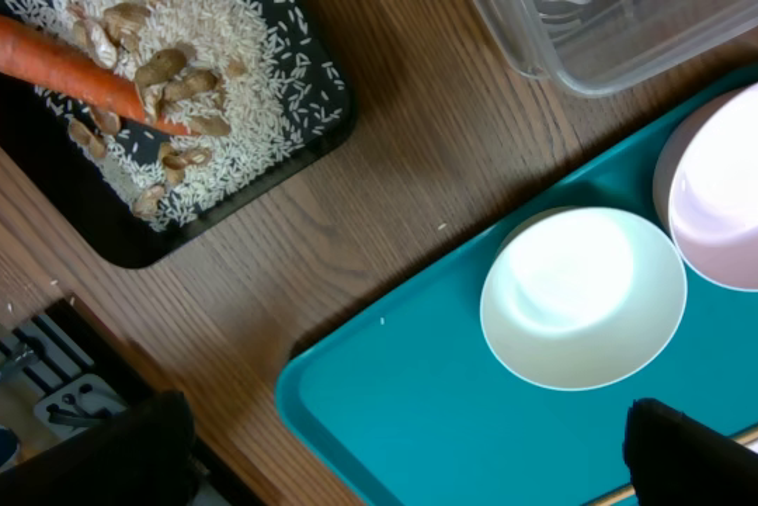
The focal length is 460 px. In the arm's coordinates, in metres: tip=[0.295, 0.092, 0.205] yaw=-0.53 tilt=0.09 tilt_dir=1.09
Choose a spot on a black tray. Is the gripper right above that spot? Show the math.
Black tray: pixel (23, 125)
Where the gripper would land: (411, 188)
Gap right in the image ≈ -0.239 m
Gap up in the image ≈ 0.038 m
Image right, in the arm's axes = (cos(yaw), sin(yaw)) = (cos(-0.53), sin(-0.53)) = (0.863, -0.506)
Image up, in the arm's axes = (-sin(yaw), cos(yaw)) = (0.506, 0.863)
Move = gap right × image right + gap up × image up = -0.239 × (0.863, -0.506) + 0.038 × (0.506, 0.863) = (-0.187, 0.154) m
New position = tip + move = (0.295, 0.092) + (-0.187, 0.154) = (0.108, 0.246) m
Length of the move = √((-0.187)² + 0.154²) = 0.242 m
Lined up (within 0.02 m)? 0.242 ≥ 0.02, so no
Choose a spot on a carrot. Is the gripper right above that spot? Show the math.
Carrot: pixel (30, 56)
Where the gripper would land: (411, 188)
Gap right in the image ≈ -0.213 m
Gap up in the image ≈ 0.076 m
Image right, in the arm's axes = (cos(yaw), sin(yaw)) = (cos(-0.53), sin(-0.53)) = (0.863, -0.506)
Image up, in the arm's axes = (-sin(yaw), cos(yaw)) = (0.506, 0.863)
Move = gap right × image right + gap up × image up = -0.213 × (0.863, -0.506) + 0.076 × (0.506, 0.863) = (-0.145, 0.173) m
New position = tip + move = (0.295, 0.092) + (-0.145, 0.173) = (0.150, 0.265) m
Length of the move = √((-0.145)² + 0.173²) = 0.226 m
Lined up (within 0.02 m)? 0.226 ≥ 0.02, so no
